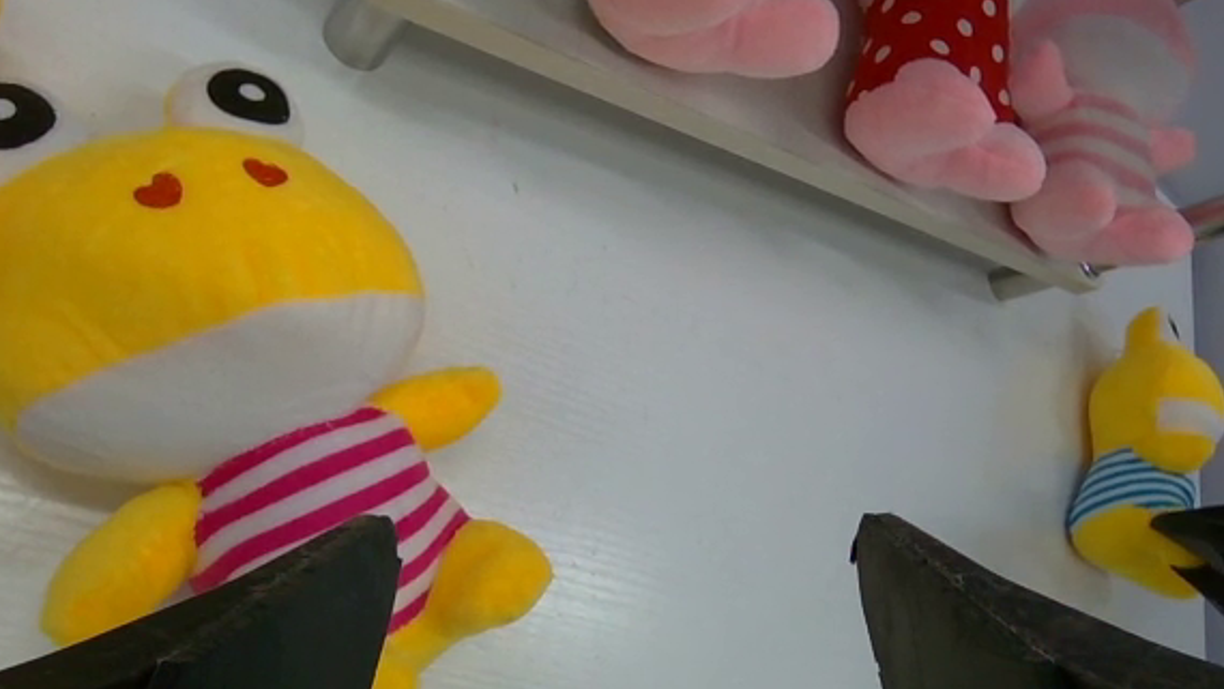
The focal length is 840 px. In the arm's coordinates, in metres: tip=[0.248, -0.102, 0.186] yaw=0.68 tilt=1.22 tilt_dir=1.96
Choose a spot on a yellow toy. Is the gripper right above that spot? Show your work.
Yellow toy: at (196, 310)
Spot straight below the gripper: (324, 585)
Offset right in the picture: about -0.059 m
Offset up in the picture: about 0.061 m
Picture right, in the arm's axes = (cos(yaw), sin(yaw)) = (cos(0.68), sin(0.68)) = (0.778, 0.629)
Picture up, in the arm's axes = (-sin(yaw), cos(yaw)) = (-0.629, 0.778)
Move = offset right * picture right + offset up * picture up = -0.059 * (0.778, 0.629) + 0.061 * (-0.629, 0.778) = (-0.084, 0.010) m
New position = tip + move = (0.248, -0.102) + (-0.084, 0.010) = (0.164, -0.092) m
Distance to move = sqrt((-0.084)^2 + 0.010^2) = 0.085 m
Lined up (within 0.02 m)? 0.085 >= 0.02, so no
